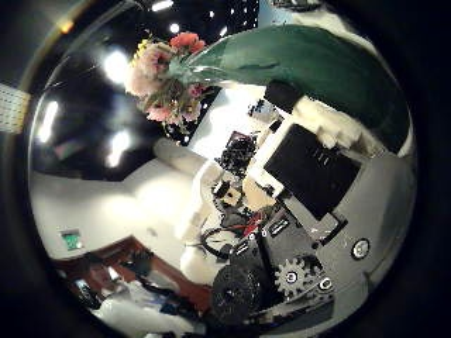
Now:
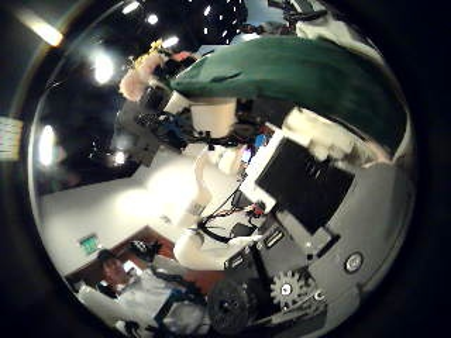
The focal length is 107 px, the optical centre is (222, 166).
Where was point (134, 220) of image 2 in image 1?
[120, 227]
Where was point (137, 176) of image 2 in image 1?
[127, 183]
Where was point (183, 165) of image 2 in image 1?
[173, 179]
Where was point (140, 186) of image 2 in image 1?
[129, 194]
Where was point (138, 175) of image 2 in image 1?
[128, 182]
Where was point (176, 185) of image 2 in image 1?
[167, 198]
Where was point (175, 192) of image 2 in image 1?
[165, 205]
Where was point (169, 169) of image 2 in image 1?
[162, 181]
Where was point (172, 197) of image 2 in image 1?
[161, 210]
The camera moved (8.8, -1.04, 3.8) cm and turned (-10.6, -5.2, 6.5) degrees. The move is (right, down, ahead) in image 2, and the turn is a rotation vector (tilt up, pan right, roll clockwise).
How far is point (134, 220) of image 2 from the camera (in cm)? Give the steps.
In image 1: (120, 227)
Lens distortion: too large to triangulate
Depth by eye ≈ 125.5 cm
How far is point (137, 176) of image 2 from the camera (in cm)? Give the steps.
In image 1: (127, 183)
Lens distortion: too large to triangulate
Depth by eye ≈ 214.0 cm
